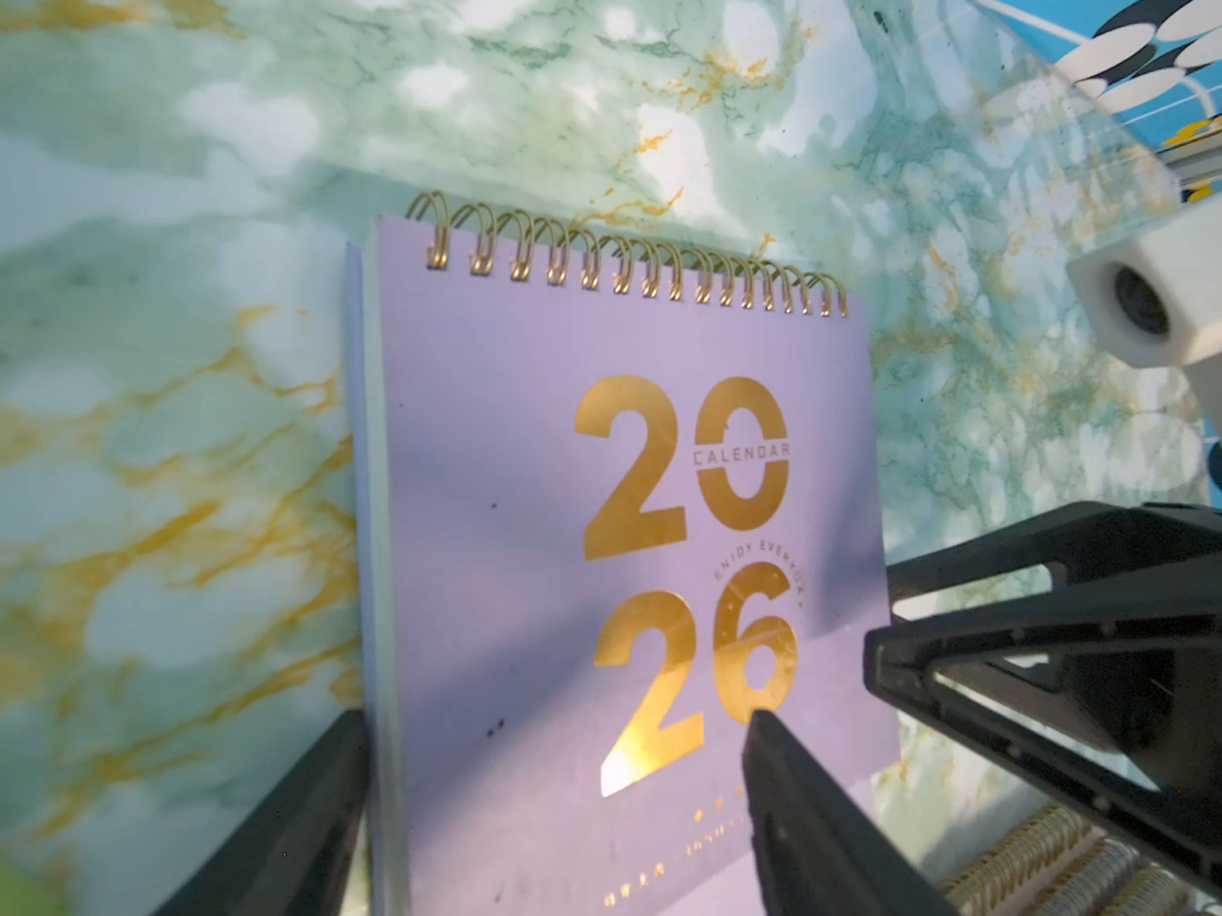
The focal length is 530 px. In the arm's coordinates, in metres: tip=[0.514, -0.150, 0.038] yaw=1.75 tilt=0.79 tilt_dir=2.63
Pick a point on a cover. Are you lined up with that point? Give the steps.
Cover: pixel (542, 483)
Going straight down, the gripper lands at: (522, 721)
Offset right in the picture ≈ 0.004 m
Offset up in the picture ≈ 0.043 m
Picture right, in the arm's axes = (cos(yaw), sin(yaw)) = (cos(1.75), sin(1.75)) = (-0.178, 0.984)
Picture up, in the arm's axes = (-sin(yaw), cos(yaw)) = (-0.984, -0.178)
Move = offset right × picture right + offset up × picture up = 0.004 × (-0.178, 0.984) + 0.043 × (-0.984, -0.178) = (-0.043, -0.004) m
New position = tip + move = (0.514, -0.150) + (-0.043, -0.004) = (0.471, -0.154) m
Length of the move = √((-0.043)² + (-0.004)²) = 0.043 m
Lined up (within 0.02 m)? 0.043 ≥ 0.02, so no
